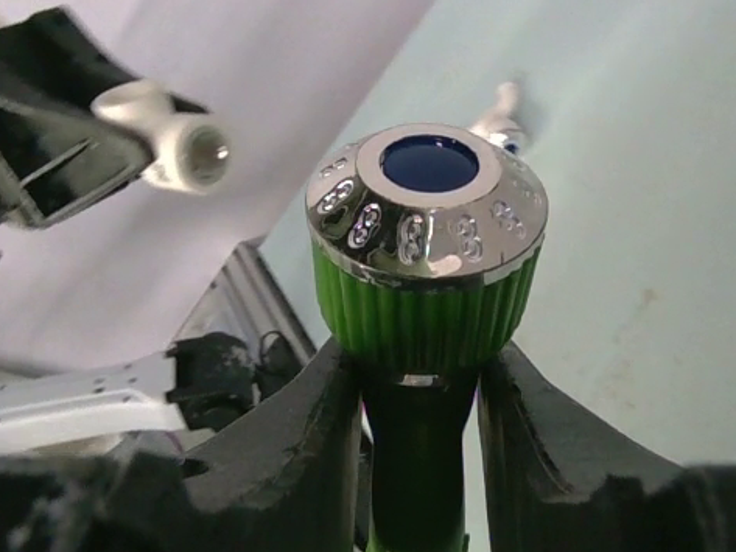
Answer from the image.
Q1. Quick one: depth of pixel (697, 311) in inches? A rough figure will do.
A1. 18

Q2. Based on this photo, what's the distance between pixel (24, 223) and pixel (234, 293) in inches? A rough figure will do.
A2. 23

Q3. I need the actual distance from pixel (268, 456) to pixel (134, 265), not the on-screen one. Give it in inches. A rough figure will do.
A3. 35

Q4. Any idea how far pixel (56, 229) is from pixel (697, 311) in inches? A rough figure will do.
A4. 29

